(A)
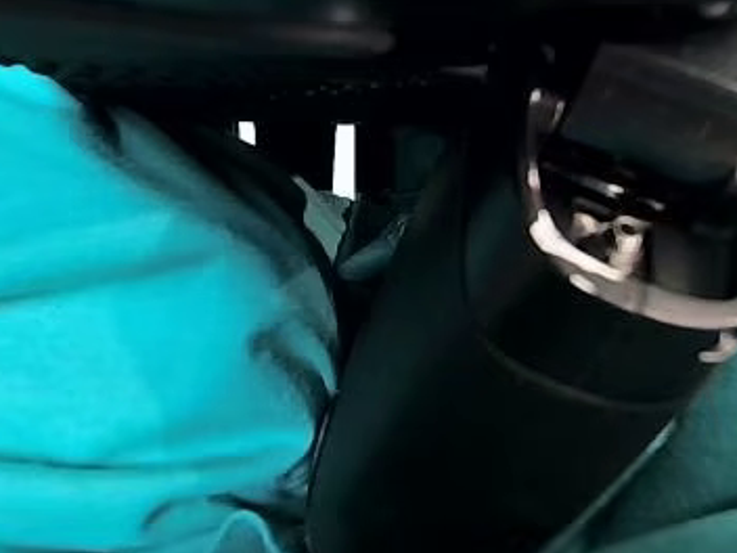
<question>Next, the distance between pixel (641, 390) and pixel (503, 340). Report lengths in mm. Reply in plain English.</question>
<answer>approx 14 millimeters</answer>
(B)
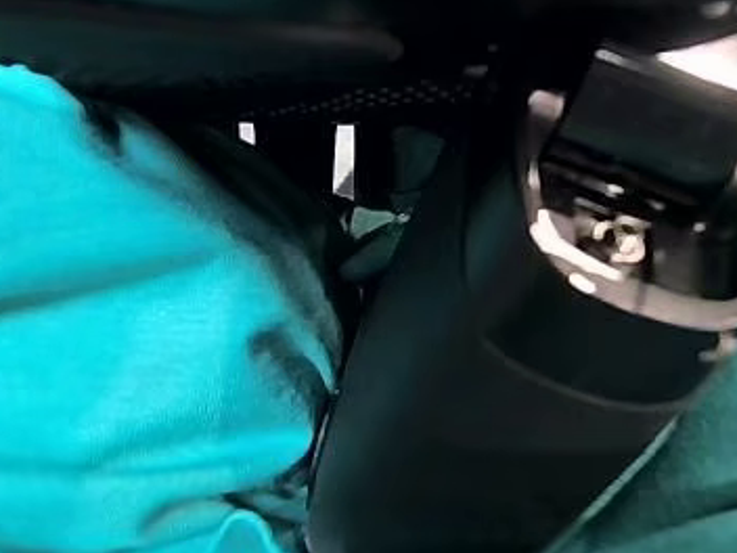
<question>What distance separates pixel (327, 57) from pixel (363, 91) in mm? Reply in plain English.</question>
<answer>14 millimeters</answer>
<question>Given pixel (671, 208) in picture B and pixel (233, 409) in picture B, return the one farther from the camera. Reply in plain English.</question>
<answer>Pixel (233, 409) in picture B lies farther out.</answer>
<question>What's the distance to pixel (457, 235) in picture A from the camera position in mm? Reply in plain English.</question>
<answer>66 millimeters or so.</answer>
